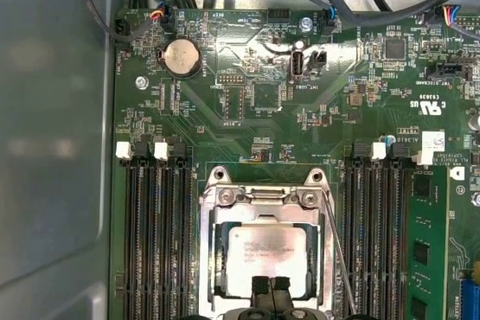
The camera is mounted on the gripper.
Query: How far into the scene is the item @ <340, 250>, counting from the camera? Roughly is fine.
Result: 19 cm.
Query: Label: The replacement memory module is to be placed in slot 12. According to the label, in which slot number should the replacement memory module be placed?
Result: The replacement memory module should be placed in slot 12.
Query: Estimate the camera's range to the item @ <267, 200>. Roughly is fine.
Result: 19 cm.
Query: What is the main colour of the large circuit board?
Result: The large circuit board is green.
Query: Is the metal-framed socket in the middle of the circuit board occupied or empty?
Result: The socket is occupied.
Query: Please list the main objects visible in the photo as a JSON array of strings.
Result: ["motherboard", "processor", "processor socket frame", "memory slots", "coin cell battery", "cables", "gripper"]
